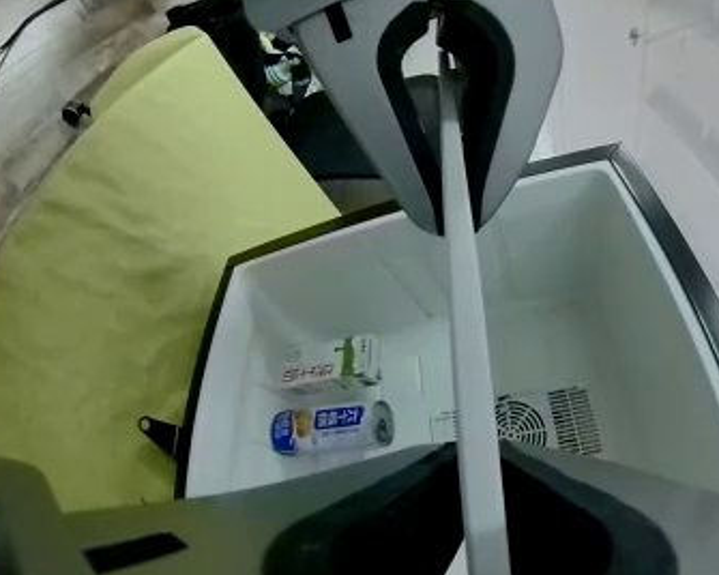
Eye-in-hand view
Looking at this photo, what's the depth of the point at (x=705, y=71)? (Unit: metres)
1.466 m
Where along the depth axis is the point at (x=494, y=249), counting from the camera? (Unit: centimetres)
32.1 cm
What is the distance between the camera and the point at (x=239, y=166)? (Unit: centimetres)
50.2 cm
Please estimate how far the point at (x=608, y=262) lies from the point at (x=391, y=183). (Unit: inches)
10.0 in
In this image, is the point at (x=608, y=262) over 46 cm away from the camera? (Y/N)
N
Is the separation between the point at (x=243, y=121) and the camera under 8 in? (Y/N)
N
